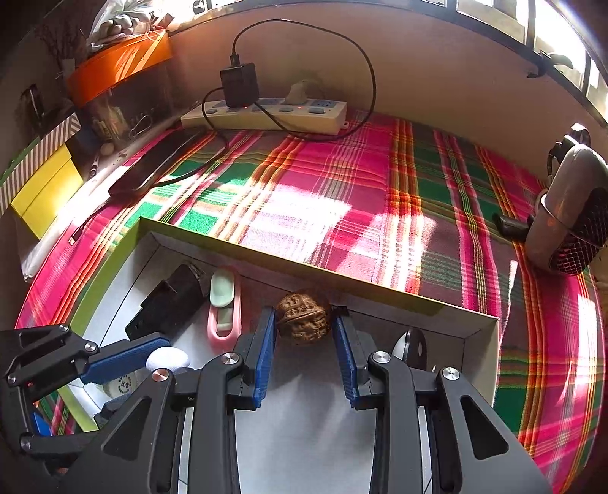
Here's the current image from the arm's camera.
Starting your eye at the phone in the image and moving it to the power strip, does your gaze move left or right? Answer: right
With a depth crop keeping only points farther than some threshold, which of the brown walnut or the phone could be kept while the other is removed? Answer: the phone
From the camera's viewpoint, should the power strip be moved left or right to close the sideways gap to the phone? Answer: left
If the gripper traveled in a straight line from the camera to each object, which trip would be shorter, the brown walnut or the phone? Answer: the brown walnut
